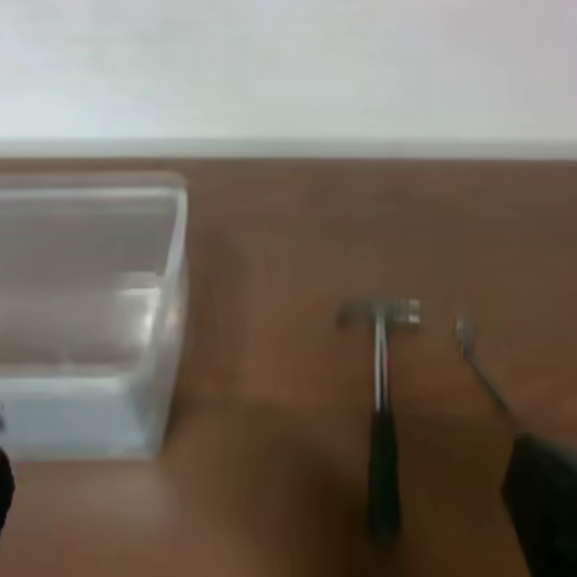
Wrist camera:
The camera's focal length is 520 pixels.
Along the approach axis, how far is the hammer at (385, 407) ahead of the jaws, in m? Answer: ~0.222 meters
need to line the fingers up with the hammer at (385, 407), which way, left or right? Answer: Right
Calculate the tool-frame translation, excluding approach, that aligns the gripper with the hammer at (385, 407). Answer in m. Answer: 0.090 meters right, 0.155 meters down
